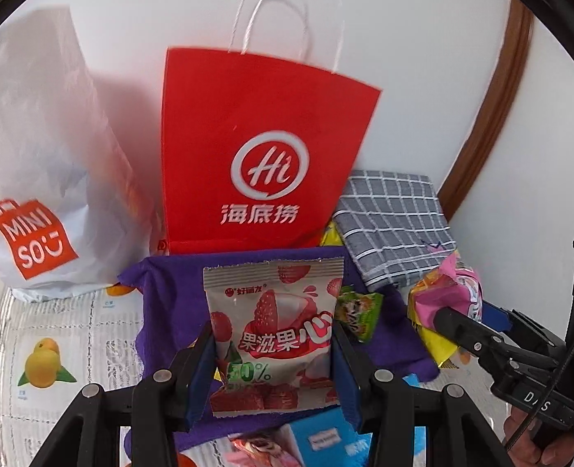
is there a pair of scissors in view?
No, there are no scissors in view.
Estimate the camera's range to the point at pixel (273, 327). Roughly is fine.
The camera is 10 cm from the point at pixel (273, 327).
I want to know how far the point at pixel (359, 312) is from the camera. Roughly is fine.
Roughly 29 cm from the viewpoint.
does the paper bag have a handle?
Yes, a pale one.
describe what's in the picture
A gripper's two black jaws reach over a white surface with a red paper bag, a purple cloth, a grey patterned item and several colourful snack packets.
